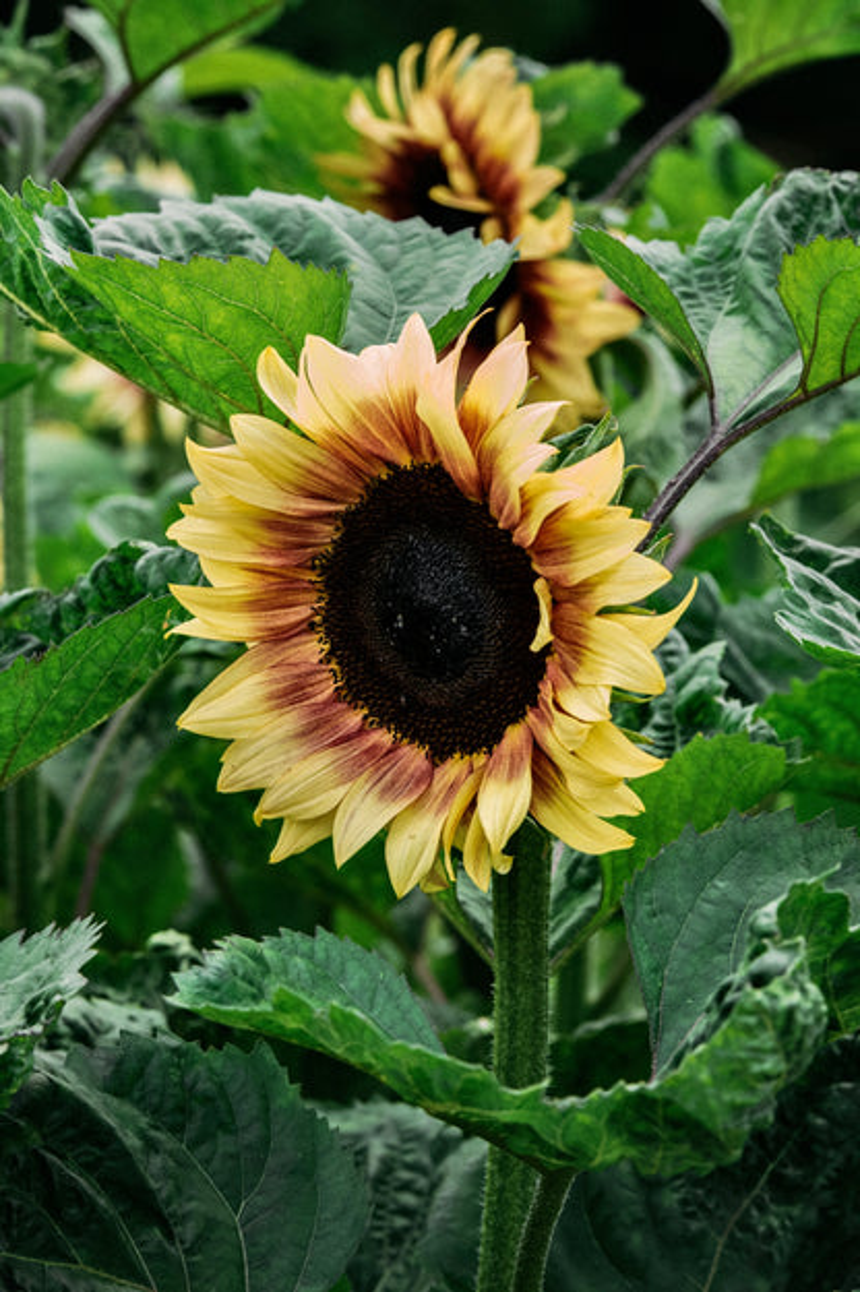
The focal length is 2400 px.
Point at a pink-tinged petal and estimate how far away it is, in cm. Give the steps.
Pixel: (249, 608)
Endpoints: (187, 608), (313, 606)
Apparent span = √((313 - 187)² + (608 - 606)²) = 126 px
True span ≈ 3.6 cm
Depth = focal length × true span / apparent span = 2400 × 3.6 / 126 = 68.6 cm
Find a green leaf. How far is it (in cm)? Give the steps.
Pixel: (503, 1113)
Endpoints: (174, 1001), (770, 1100)
Apparent span = √((770 - 174)² + (1100 - 1001)²) = 604 px
True span ≈ 15.0 cm
Depth = focal length × true span / apparent span = 2400 × 15.0 / 604 = 59.6 cm
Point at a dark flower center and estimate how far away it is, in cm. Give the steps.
Pixel: (428, 614)
Endpoints: (387, 474), (470, 753)
Apparent span = √((470 - 387)² + (753 - 474)²) = 291 px
True span ≈ 8.4 cm
Depth = focal length × true span / apparent span = 2400 × 8.4 / 291 = 69.3 cm
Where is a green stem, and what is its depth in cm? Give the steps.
Pixel: (515, 1042)
Endpoints: (499, 1290), (528, 823)
Apparent span = √((528 - 499)² + (1290 - 823)²) = 468 px
True span ≈ 13.0 cm
Depth = focal length × true span / apparent span = 2400 × 13.0 / 468 = 66.7 cm
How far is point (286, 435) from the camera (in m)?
0.673
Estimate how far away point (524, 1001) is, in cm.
66.3
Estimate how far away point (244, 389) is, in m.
0.712
